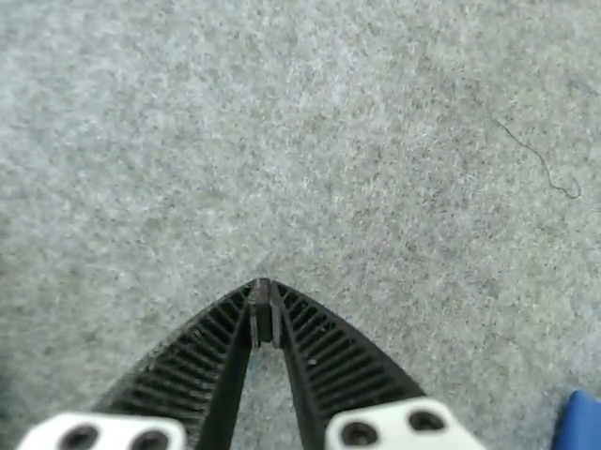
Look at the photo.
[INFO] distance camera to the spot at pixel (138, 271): 13.0 centimeters
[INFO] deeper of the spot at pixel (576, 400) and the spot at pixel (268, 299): the spot at pixel (576, 400)
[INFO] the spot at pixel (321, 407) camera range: 8.1 centimeters
